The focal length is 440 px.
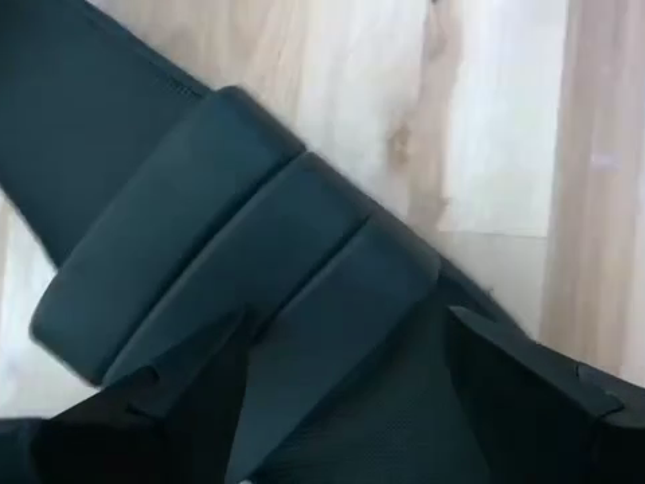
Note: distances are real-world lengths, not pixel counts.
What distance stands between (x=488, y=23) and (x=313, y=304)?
0.393ft

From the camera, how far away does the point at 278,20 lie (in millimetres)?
172

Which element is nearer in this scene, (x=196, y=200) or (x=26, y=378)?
(x=196, y=200)

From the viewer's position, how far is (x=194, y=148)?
0.375 ft

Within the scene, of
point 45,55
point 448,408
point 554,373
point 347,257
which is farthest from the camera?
point 45,55

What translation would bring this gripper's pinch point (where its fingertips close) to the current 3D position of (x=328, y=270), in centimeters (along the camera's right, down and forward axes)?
(-0.4, -1.3, 0.1)

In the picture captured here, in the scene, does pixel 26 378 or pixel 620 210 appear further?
pixel 26 378

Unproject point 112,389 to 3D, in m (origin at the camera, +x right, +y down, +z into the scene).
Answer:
(-0.032, 0.022, 0.064)

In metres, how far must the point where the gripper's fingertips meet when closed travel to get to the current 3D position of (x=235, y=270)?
0.031

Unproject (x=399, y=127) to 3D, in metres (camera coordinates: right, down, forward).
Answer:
(0.028, -0.042, 0.161)

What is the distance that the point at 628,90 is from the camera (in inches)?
5.74

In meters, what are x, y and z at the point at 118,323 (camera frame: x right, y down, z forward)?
(-0.056, 0.023, 0.118)

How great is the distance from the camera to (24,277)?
0.190 meters

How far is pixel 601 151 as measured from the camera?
5.78 inches

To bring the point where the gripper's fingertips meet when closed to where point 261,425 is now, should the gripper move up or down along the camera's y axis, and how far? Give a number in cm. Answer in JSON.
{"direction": "down", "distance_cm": 3.0}

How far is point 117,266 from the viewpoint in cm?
11.8

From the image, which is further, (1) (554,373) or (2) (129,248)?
(2) (129,248)

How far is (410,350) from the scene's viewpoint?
143 mm

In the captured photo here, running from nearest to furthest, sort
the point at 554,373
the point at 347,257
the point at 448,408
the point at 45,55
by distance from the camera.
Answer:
the point at 554,373 < the point at 347,257 < the point at 448,408 < the point at 45,55

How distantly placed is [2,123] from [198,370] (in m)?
0.161

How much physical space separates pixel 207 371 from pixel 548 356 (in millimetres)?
60

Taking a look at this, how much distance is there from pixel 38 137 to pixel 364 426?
6.45 inches

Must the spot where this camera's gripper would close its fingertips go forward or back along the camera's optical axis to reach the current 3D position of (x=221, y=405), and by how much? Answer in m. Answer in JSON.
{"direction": "back", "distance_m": 0.026}

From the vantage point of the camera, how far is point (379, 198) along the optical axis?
0.529 ft

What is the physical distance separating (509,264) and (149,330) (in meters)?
0.117

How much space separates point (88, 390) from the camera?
180 millimetres

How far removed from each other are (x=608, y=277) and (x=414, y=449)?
0.085 meters
